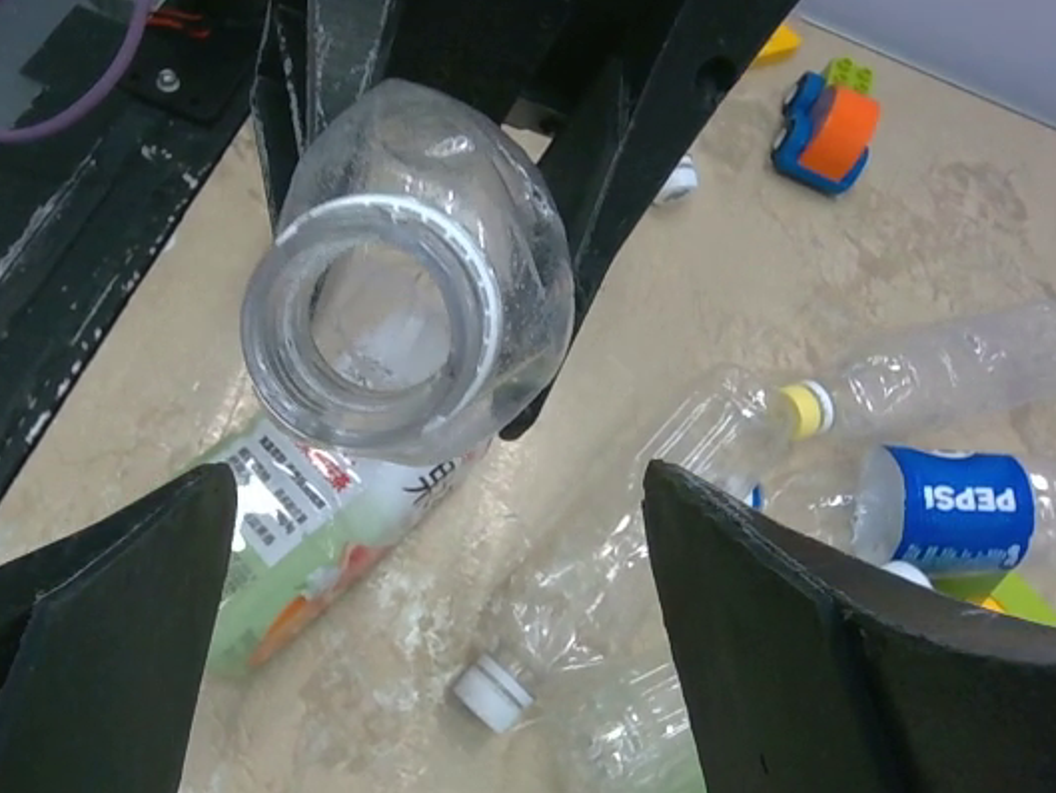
Would the white cap near (484, 688) make it through a 7.7 centimeters-wide passage? (yes/no) yes
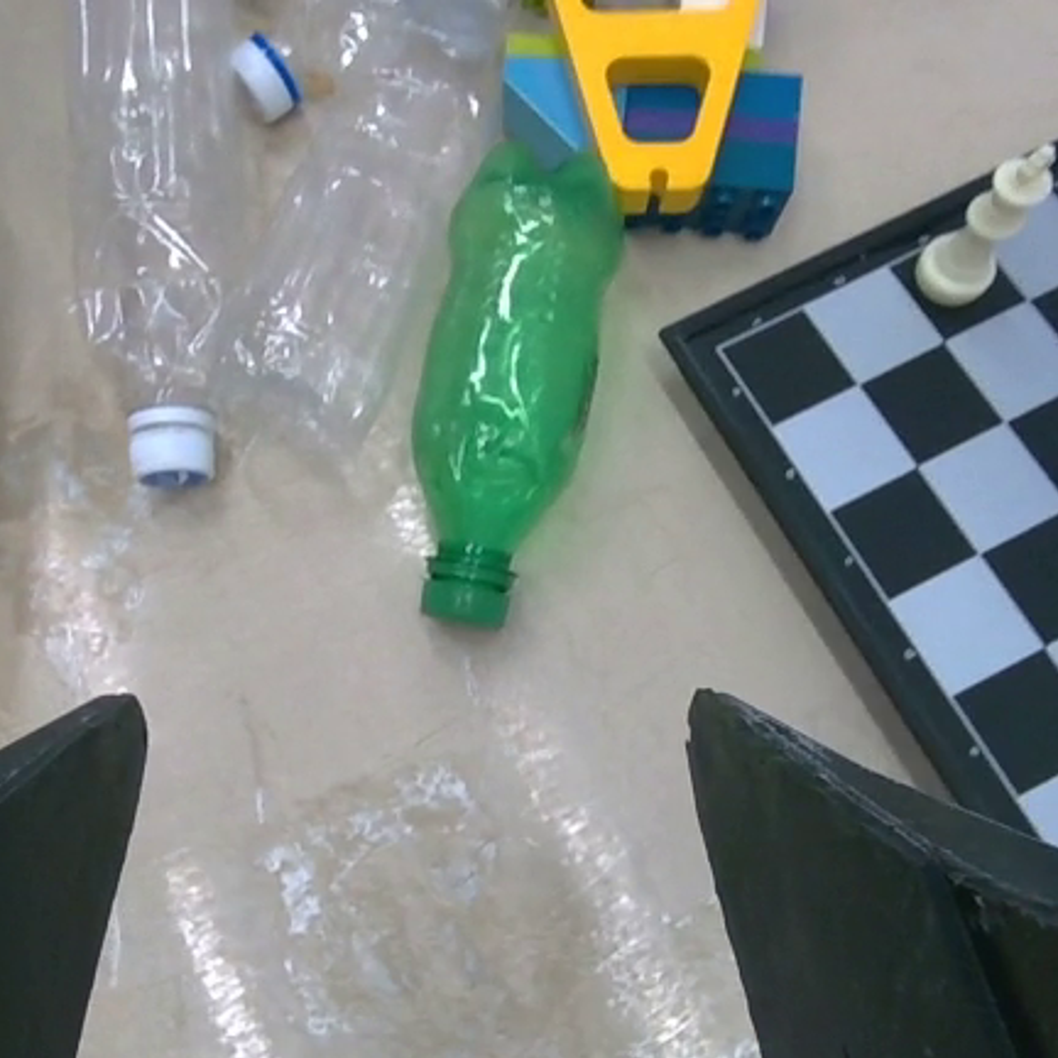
Would the green bottle near (535, 233) make it through a 3 centimeters-wide passage? (yes/no) no
